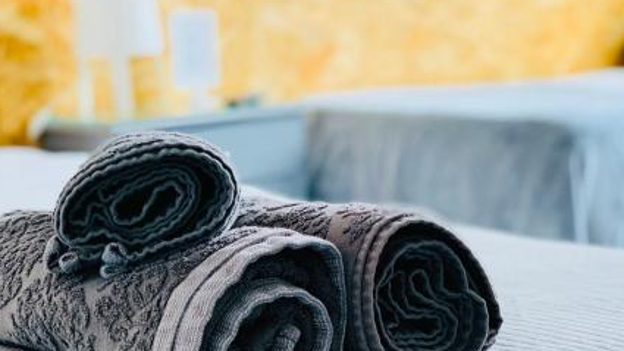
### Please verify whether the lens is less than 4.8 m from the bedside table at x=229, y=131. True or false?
true

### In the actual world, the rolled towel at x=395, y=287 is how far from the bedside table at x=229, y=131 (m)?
1.15 m

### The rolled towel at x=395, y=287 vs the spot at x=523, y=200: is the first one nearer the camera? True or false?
true

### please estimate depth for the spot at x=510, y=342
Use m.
1.47 m

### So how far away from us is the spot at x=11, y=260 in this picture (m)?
1.44 m

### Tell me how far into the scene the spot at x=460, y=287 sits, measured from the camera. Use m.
1.44 m

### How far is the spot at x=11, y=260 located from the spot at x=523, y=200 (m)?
1.11 m

